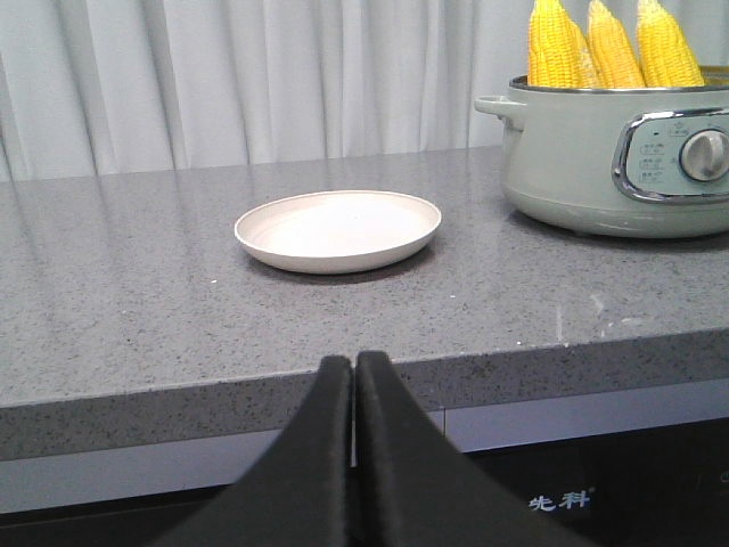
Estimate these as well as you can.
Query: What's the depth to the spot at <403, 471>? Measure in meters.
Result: About 0.076 meters.
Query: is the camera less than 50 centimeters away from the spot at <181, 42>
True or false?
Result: False.
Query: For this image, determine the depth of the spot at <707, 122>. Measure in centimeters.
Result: About 43.6 centimeters.
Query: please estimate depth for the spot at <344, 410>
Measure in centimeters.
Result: About 9.5 centimeters.
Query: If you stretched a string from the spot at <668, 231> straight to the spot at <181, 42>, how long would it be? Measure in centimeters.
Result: About 71.0 centimeters.
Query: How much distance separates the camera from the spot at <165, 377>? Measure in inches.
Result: About 13.9 inches.
